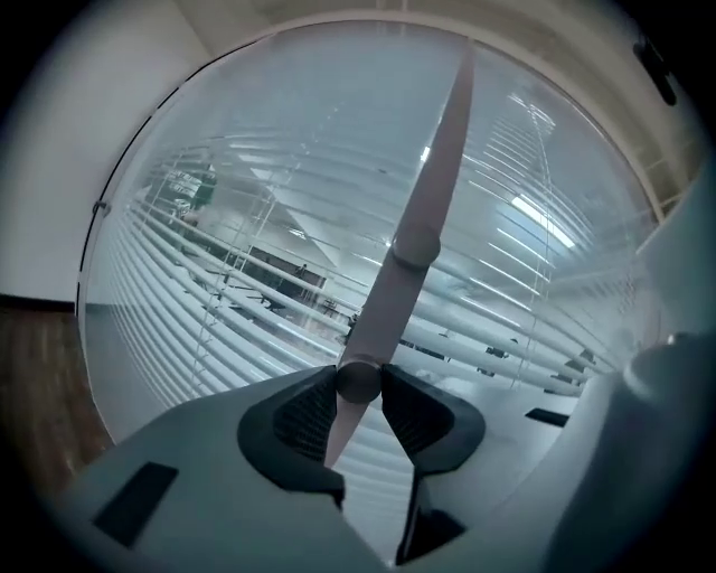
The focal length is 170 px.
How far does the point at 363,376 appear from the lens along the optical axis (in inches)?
3.87

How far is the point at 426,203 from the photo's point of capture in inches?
4.69

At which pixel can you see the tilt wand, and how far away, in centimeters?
(423, 207), 12.0 centimeters
